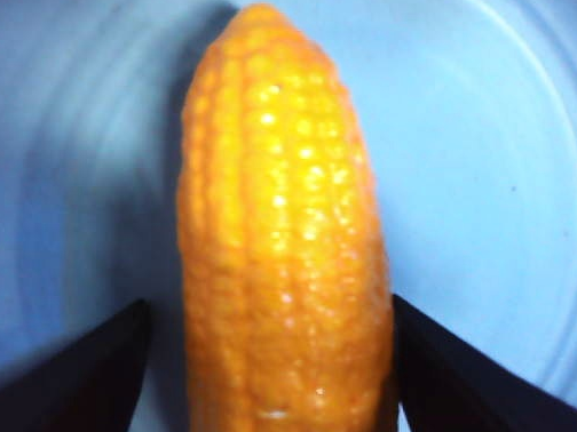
Right now, the corn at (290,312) is 3.1 centimeters from the gripper tips.
